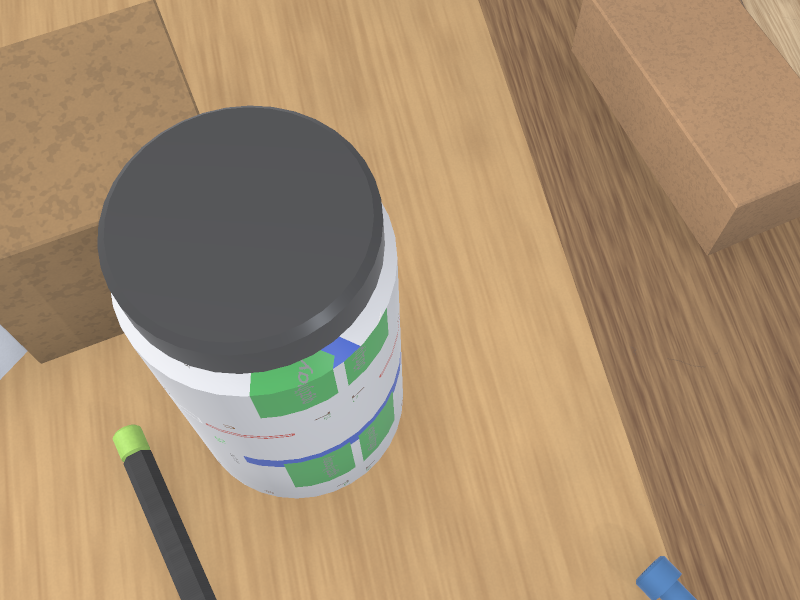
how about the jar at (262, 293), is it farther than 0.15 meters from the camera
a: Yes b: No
a

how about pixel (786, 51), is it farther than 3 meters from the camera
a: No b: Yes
a

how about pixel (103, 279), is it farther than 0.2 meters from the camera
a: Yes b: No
a

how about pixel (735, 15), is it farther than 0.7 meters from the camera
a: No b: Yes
a

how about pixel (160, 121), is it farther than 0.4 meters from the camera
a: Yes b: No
b

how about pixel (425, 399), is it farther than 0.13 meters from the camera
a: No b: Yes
b

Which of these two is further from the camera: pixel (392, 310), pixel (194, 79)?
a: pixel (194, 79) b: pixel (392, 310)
a

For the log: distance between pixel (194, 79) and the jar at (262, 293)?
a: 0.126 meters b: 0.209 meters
b

